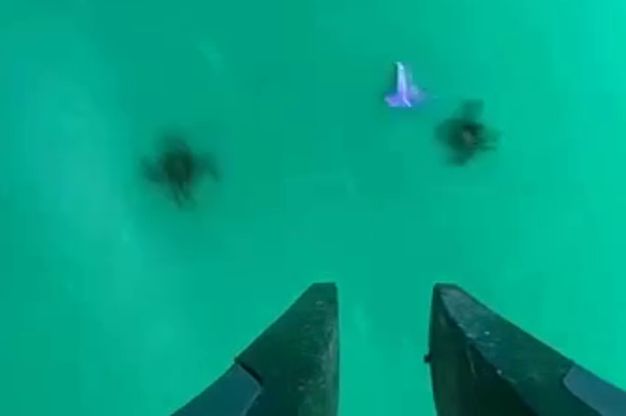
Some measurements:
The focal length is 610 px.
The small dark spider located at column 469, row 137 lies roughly 0.223 metres from the fingertips.
